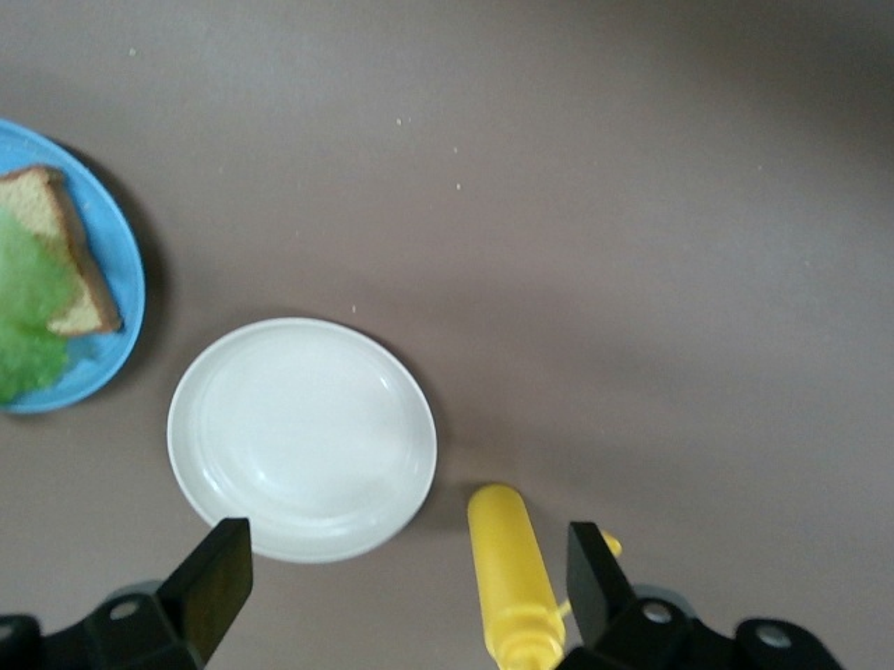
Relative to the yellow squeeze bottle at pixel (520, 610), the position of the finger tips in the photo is higher.
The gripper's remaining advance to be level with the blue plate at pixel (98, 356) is 9.0 inches.
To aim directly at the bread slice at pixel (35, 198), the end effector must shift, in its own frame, up.
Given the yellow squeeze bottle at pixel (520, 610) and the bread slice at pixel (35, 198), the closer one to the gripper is the yellow squeeze bottle.
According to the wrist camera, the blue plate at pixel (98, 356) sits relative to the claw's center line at 0.8 inches up.
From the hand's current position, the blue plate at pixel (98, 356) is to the left.
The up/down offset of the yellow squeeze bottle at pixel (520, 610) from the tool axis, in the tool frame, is 4.6 inches down.
